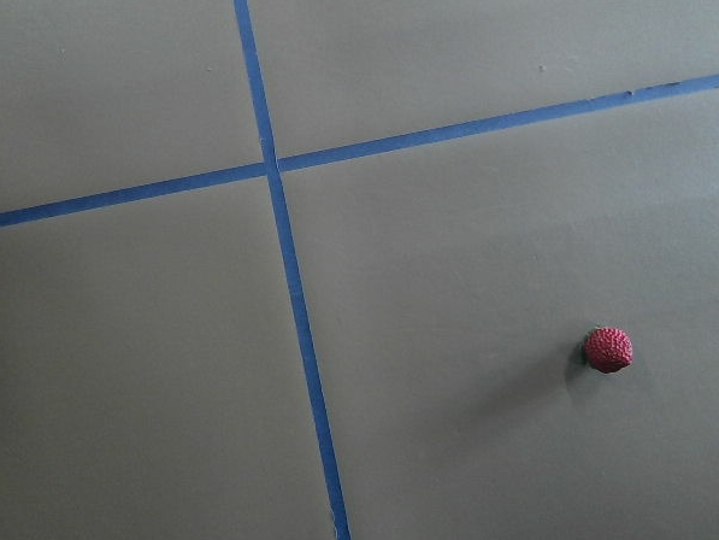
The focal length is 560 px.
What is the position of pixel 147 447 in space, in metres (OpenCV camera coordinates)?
(-0.149, 0.125, 0.393)

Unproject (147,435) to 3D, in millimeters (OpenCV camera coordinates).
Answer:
(-149, 116, 393)

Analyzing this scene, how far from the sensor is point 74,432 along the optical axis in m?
0.393

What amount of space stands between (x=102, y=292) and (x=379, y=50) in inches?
10.37

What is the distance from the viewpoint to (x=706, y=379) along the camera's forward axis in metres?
0.398

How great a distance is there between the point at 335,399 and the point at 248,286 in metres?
0.101

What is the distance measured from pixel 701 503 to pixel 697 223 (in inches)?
7.77

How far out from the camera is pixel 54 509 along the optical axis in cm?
39.1

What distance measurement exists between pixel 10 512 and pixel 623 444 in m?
0.434

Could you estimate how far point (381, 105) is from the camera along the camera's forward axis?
1.320 ft

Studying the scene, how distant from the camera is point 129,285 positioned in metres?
0.397

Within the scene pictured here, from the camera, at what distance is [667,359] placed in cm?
39.8

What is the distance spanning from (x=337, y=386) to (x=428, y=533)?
0.120 meters

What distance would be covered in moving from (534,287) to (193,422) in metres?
0.259

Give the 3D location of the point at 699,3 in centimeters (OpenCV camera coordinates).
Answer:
(24.7, -19.5, 40.6)

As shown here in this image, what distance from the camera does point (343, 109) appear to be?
40.2 centimetres

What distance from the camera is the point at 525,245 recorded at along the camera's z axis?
0.400 meters

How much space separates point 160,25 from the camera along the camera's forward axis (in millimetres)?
403
